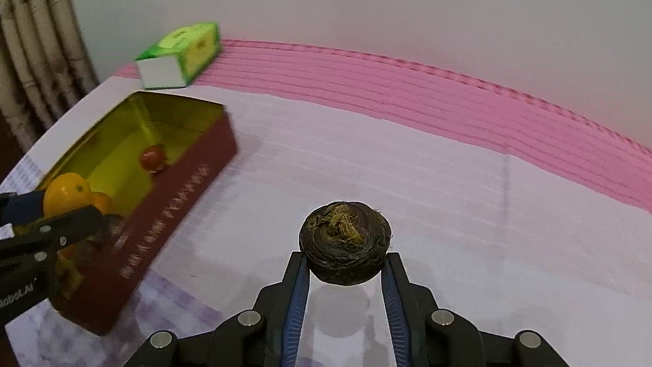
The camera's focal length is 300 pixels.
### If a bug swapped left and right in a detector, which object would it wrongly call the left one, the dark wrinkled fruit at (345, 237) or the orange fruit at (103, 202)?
the dark wrinkled fruit

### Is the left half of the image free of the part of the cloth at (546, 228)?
yes

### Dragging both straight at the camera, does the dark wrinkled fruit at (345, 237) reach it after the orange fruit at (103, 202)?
no

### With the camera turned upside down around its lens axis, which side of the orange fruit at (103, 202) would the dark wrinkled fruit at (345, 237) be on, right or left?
left

